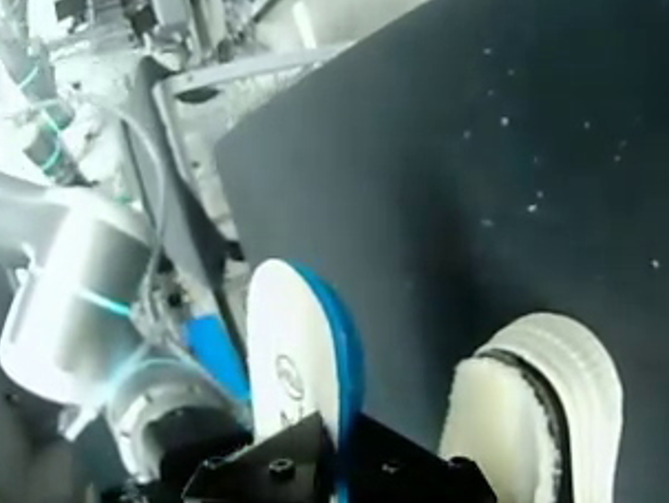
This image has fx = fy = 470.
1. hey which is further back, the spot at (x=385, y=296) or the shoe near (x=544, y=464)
The spot at (x=385, y=296)
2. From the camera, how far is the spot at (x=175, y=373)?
349mm
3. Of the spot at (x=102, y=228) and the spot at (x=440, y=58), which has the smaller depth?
The spot at (x=440, y=58)
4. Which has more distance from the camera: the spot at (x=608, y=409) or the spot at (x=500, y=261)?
The spot at (x=500, y=261)
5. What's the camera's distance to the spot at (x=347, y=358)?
99mm
